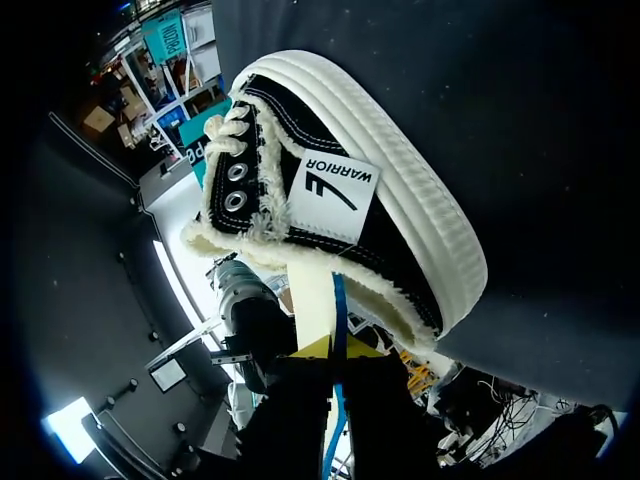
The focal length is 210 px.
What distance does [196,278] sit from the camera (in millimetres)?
2534

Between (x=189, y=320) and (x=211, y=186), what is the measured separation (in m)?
3.159

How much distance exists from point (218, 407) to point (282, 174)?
3.540 meters

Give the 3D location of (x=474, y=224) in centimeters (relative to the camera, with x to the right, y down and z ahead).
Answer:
(6.7, -1.4, 8.3)

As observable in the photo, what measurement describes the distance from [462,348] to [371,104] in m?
0.191

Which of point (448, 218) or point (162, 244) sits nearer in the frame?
point (448, 218)

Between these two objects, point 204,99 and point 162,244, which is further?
point 162,244

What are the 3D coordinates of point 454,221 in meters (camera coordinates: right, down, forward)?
(0.055, -0.015, 0.084)

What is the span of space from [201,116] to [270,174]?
439 millimetres

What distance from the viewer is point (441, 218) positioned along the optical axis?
83 mm

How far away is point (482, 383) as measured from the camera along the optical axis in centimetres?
73.2

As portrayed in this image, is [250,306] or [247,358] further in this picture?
[250,306]

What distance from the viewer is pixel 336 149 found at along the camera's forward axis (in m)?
0.086

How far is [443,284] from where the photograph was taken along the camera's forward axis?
81 millimetres

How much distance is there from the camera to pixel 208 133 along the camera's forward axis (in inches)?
4.95

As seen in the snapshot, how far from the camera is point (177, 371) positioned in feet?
3.464

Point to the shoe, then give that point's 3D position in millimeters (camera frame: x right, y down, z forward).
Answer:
(371, 200), at (16, -22, 83)

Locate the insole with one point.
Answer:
[315,289]

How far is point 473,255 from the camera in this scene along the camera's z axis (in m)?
0.083
